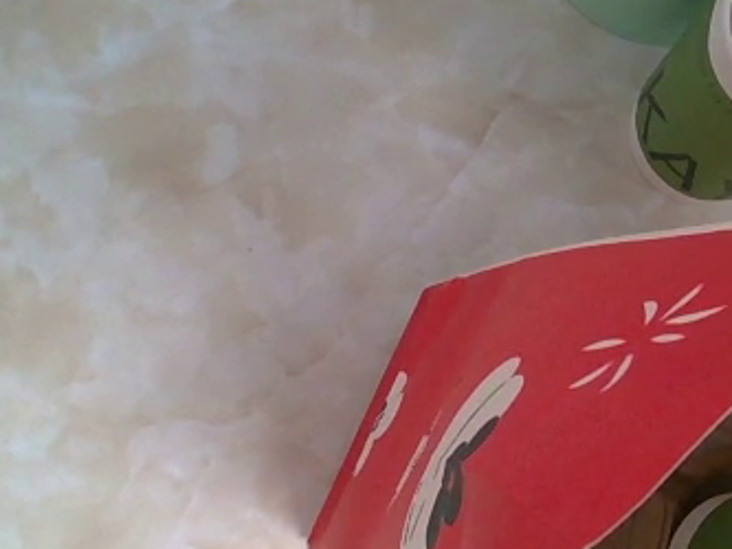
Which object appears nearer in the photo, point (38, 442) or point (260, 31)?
point (38, 442)

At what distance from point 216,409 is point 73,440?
0.174ft

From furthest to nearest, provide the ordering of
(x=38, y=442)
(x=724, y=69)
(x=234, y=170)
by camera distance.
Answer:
(x=234, y=170), (x=38, y=442), (x=724, y=69)

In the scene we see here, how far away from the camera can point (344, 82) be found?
370 millimetres

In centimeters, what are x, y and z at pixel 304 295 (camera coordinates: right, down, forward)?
(-2.4, 0.9, 35.0)

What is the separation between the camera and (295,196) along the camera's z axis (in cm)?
35.8

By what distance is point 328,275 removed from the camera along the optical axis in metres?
0.353

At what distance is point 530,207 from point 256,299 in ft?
0.397

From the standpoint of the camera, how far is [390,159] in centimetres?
36.6

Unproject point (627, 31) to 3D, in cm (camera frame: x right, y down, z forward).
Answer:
(11.6, -10.7, 38.6)

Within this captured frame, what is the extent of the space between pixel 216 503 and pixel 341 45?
19.3 cm

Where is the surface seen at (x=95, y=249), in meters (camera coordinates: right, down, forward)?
(-0.102, -0.009, 0.345)

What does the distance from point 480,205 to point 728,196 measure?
4.15 inches

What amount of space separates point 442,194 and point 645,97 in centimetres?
9.2

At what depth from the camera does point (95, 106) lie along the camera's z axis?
14.03 inches

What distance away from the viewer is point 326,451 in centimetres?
33.8

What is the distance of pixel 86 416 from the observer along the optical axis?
0.332m

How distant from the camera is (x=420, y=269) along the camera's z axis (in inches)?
14.05

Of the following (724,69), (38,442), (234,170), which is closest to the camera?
(724,69)

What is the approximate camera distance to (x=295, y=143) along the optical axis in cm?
36.2

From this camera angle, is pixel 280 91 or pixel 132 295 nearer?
pixel 132 295

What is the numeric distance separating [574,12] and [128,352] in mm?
239
